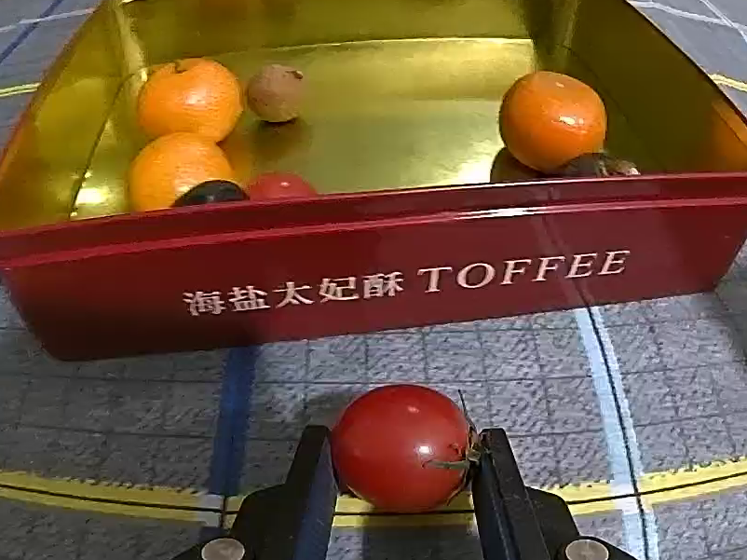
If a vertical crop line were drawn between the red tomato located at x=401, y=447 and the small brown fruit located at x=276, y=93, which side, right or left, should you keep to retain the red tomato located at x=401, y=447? right
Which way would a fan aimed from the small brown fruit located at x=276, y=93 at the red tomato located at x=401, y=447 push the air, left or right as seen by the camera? right
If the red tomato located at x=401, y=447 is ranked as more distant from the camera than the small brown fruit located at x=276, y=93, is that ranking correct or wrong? wrong
